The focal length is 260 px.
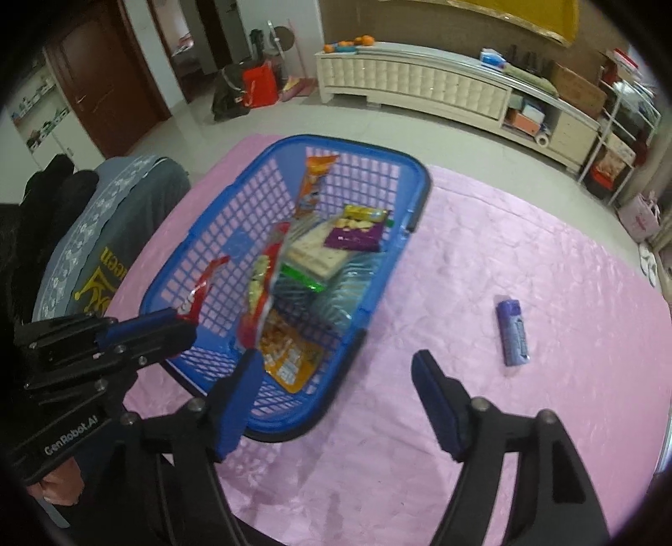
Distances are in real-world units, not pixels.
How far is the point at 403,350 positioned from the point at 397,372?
0.024 metres

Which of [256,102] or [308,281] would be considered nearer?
[308,281]

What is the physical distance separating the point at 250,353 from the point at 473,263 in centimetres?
29.3

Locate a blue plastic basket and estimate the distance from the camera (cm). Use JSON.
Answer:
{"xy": [420, 180], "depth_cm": 20.1}

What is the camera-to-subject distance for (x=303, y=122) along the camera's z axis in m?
1.265

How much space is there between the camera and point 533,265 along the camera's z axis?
287 millimetres

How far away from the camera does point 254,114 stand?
4.642 feet

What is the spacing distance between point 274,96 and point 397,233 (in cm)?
186.1

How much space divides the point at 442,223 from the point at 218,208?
28.2 cm

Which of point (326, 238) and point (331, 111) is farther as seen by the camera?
point (331, 111)

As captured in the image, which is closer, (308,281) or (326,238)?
(308,281)

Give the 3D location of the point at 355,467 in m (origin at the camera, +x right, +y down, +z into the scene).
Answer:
(0.018, 0.181, 0.208)

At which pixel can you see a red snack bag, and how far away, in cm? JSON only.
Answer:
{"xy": [203, 286], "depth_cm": 14.7}

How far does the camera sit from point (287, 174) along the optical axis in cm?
27.8

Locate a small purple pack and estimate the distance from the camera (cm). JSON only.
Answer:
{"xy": [514, 331], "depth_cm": 23.7}

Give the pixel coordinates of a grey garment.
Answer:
(117, 219)

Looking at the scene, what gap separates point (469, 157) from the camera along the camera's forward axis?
1.015 m

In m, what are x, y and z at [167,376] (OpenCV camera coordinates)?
(-0.220, 0.117, 0.264)

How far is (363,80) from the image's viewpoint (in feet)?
3.732

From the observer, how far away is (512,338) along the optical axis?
235 mm

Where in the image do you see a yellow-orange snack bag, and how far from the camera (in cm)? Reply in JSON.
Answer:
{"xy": [290, 357], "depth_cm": 25.6}

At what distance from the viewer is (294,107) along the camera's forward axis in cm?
138.9
